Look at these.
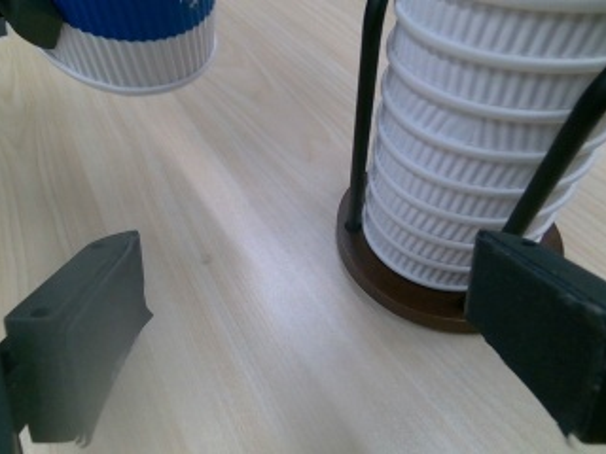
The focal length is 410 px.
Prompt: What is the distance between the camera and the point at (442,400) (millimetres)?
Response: 172

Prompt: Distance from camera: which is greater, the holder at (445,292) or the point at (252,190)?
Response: point at (252,190)

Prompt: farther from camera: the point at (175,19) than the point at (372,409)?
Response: No

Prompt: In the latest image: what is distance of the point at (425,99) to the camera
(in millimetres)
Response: 134

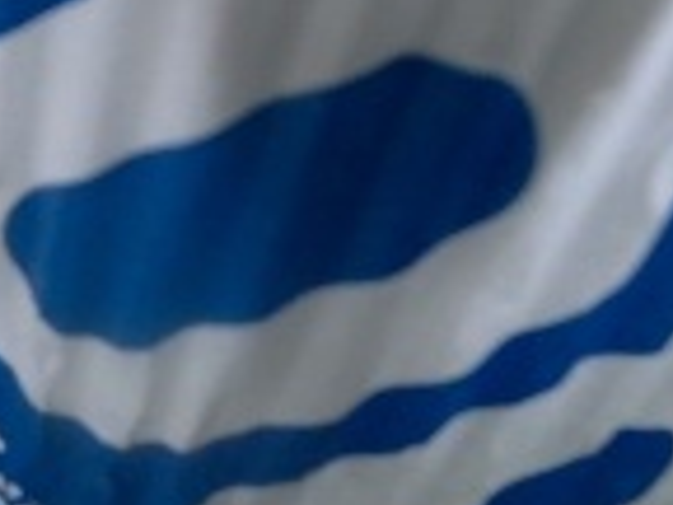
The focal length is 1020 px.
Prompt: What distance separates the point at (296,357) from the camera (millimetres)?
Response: 55

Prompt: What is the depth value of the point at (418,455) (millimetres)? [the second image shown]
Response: 60

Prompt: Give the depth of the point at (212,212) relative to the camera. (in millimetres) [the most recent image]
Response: 50

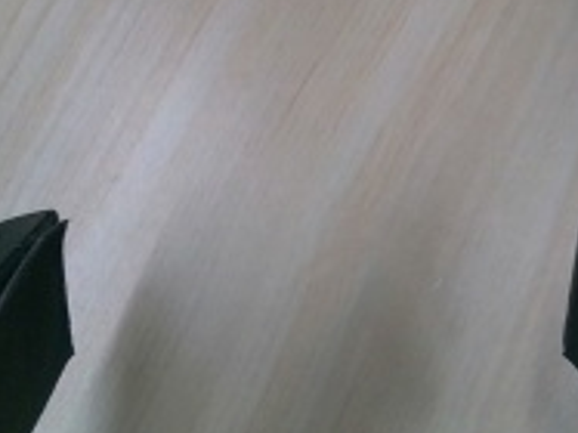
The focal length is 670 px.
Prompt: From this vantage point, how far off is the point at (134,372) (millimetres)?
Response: 126

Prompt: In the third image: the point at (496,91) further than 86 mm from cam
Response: Yes

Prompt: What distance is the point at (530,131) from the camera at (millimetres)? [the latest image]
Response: 141

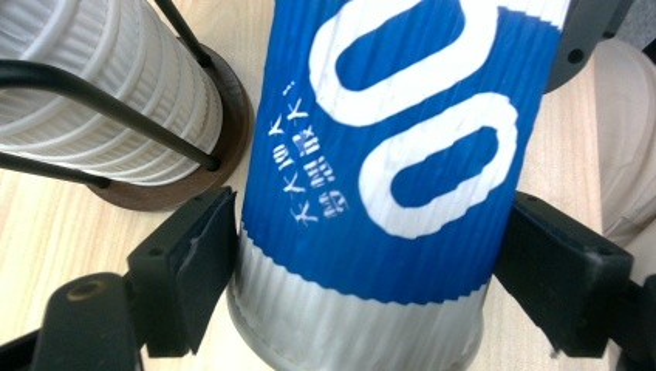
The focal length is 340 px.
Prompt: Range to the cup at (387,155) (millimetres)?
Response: 54

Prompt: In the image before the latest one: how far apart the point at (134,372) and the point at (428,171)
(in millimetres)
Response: 70

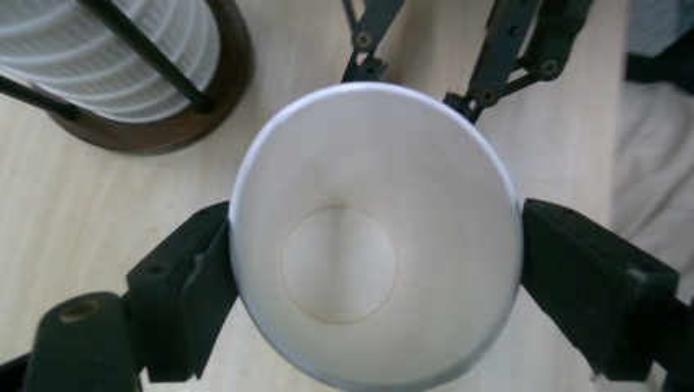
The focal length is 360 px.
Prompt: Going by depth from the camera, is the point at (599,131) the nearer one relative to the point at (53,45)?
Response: No

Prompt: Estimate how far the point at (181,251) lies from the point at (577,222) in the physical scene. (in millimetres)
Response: 83

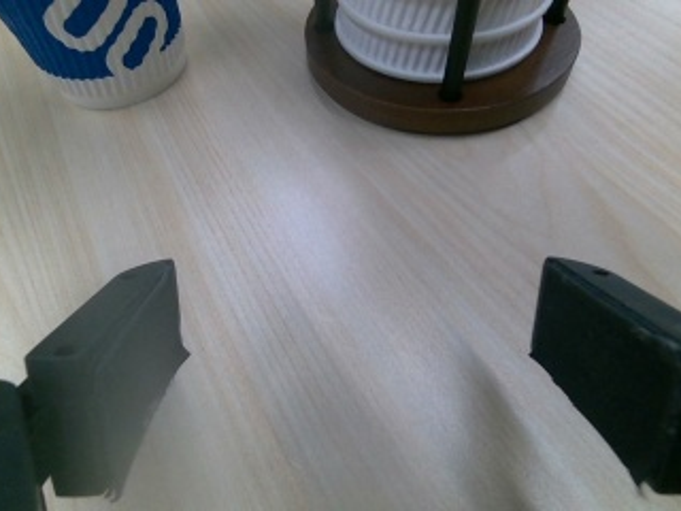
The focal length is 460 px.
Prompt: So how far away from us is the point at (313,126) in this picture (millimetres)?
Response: 174

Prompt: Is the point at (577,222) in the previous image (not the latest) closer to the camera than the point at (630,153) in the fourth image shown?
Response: Yes

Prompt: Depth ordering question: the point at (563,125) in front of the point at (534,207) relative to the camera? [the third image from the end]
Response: No

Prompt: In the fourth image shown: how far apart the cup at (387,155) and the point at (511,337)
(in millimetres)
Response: 178

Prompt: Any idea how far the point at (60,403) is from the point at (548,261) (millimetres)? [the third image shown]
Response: 98

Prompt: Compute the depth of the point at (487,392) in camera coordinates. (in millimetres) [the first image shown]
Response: 174

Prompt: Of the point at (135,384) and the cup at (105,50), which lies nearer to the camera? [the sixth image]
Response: point at (135,384)

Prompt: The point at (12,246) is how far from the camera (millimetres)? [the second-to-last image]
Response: 174

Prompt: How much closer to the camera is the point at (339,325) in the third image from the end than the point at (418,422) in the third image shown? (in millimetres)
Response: 66

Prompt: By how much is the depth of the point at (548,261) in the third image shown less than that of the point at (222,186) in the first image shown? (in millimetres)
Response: 115

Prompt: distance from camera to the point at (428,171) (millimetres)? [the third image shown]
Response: 138

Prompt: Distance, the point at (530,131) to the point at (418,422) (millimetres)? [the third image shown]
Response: 63

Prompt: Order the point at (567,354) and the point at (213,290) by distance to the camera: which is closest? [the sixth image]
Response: point at (567,354)

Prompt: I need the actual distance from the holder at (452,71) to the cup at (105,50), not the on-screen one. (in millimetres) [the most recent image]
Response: 121

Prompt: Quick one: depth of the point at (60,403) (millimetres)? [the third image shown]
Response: 124

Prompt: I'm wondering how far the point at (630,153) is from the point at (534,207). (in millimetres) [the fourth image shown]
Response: 267

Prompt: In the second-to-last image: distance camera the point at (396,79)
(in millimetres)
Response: 196

